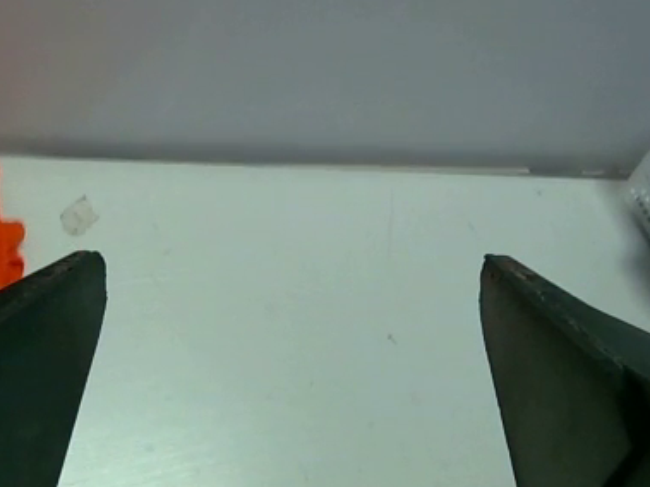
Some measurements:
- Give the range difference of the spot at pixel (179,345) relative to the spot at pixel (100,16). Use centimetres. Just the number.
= 7
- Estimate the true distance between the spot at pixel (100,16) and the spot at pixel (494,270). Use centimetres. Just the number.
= 35
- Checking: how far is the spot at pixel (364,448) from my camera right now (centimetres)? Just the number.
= 50
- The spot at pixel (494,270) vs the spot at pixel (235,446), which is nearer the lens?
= spot at pixel (494,270)
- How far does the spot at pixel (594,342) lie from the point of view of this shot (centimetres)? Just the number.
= 9
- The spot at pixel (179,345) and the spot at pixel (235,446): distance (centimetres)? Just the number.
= 8
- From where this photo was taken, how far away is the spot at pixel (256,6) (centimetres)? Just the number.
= 44
